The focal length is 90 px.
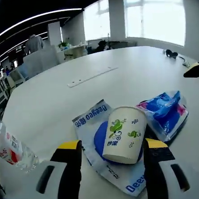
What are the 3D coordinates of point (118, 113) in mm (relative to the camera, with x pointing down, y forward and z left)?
(23, 145, -30)

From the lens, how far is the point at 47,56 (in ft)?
3.124

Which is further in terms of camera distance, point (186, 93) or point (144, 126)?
point (186, 93)

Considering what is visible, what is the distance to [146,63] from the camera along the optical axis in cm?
55.8

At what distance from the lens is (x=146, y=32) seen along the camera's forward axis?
1.776 m

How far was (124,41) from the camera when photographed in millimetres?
2169

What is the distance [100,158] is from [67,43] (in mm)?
3594

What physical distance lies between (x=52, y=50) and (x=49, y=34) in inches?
180.88

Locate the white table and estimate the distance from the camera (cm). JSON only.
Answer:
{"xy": [136, 71], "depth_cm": 45.3}

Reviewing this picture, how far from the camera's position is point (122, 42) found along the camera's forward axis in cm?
214.9

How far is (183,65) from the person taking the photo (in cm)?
54.1

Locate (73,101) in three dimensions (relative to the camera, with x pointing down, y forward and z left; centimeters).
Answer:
(0.7, 31.6, 9.1)

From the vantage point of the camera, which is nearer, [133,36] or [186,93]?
[186,93]

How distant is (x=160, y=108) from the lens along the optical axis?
18.4cm

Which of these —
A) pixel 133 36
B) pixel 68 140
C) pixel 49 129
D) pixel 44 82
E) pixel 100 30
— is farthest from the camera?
pixel 100 30

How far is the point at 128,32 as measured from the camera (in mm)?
2180

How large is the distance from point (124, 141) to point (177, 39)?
2459 mm

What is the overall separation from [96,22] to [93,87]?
3.852 meters
